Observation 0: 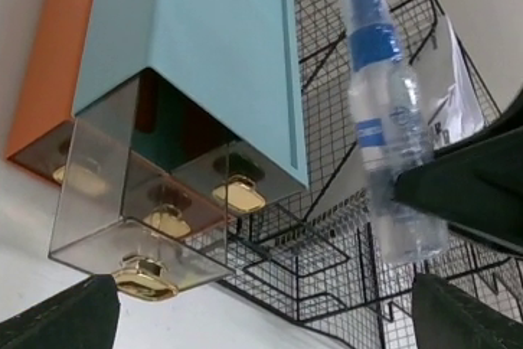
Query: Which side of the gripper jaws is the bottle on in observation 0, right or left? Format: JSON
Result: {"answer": "right"}
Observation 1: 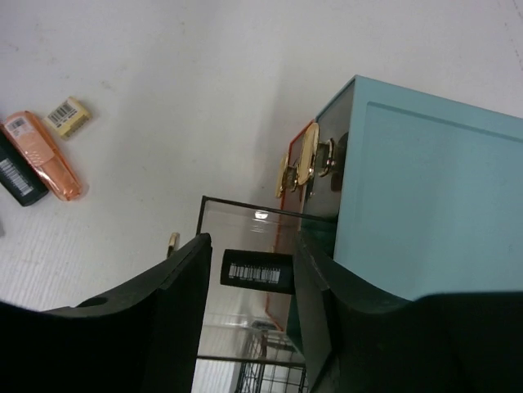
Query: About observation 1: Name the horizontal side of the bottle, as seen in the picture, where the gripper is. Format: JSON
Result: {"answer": "right"}
